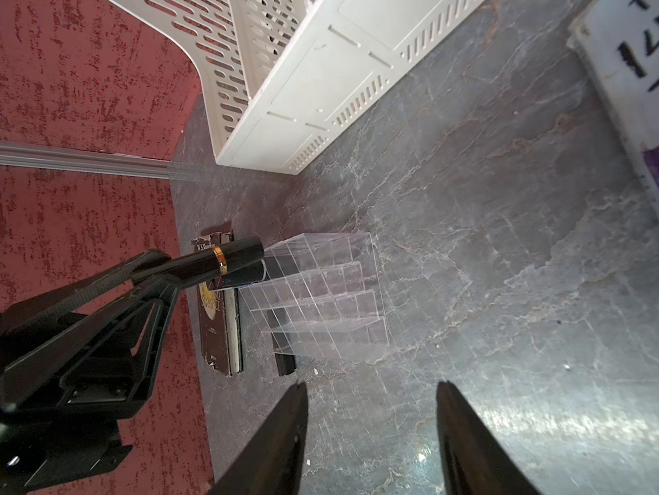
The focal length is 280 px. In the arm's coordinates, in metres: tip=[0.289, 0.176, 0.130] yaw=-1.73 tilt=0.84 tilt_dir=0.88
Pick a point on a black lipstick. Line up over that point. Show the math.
Black lipstick: pixel (237, 257)
Where the gripper would land: (497, 316)
Error right in the picture ≈ -0.145 m
Error up in the picture ≈ 0.031 m
Picture right, in the arm's axes = (cos(yaw), sin(yaw)) = (cos(-1.73), sin(-1.73)) = (-0.159, -0.987)
Picture up, in the arm's axes = (-sin(yaw), cos(yaw)) = (0.987, -0.159)
Move = error right · picture right + error up · picture up = -0.145 · (-0.159, -0.987) + 0.031 · (0.987, -0.159) = (0.054, 0.138) m
New position = tip + move = (0.289, 0.176) + (0.054, 0.138) = (0.343, 0.314) m
Length of the move = √(0.054² + 0.138²) = 0.148 m
Lined up before moving (within 0.02 m)? 0.148 ≥ 0.02, so no
